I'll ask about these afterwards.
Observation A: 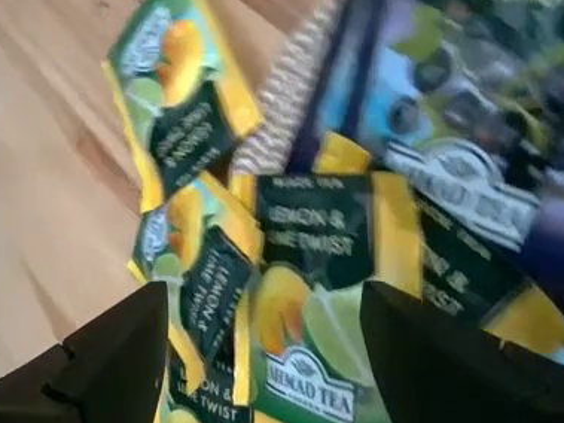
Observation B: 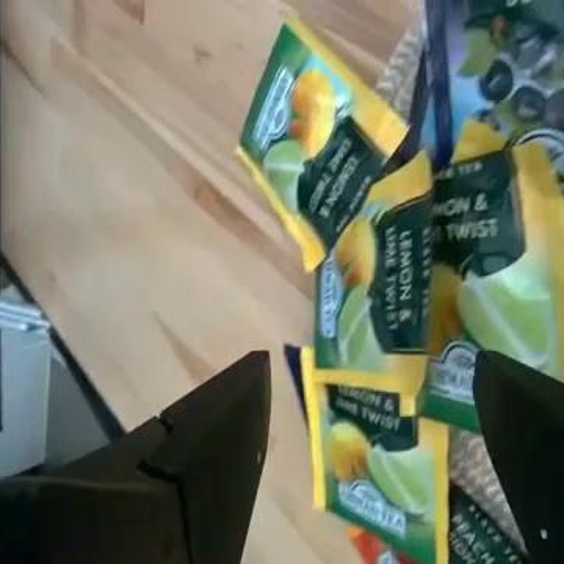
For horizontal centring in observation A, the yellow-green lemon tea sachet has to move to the right.
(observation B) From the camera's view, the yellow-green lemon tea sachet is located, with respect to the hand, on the right.
